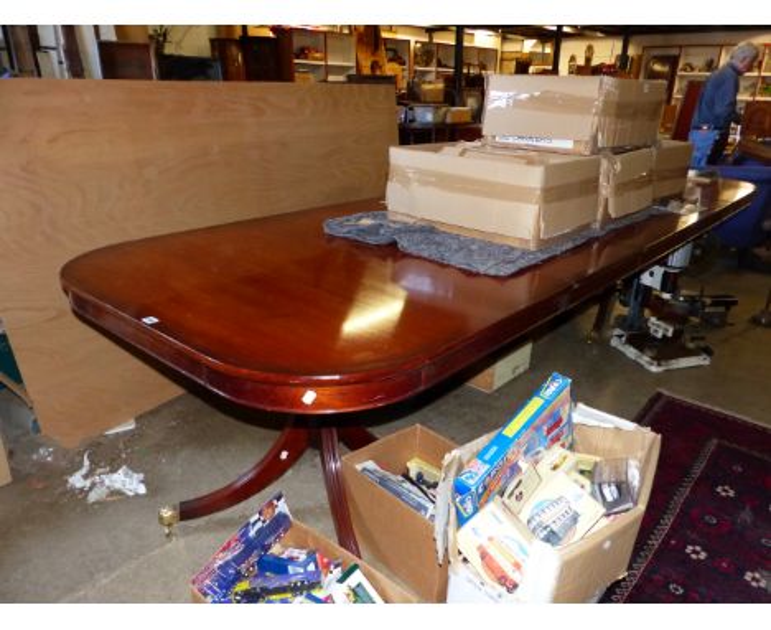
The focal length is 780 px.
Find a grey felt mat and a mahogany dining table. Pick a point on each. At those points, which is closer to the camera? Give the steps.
Grey felt mat: at (457, 243), depth ≈ 286.8 cm
Mahogany dining table: at (338, 319), depth ≈ 227.5 cm
Comparison: 227.5 < 286.8
Answer: mahogany dining table
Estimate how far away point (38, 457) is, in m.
3.510
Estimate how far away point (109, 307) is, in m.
2.374
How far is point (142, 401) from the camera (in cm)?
391.8
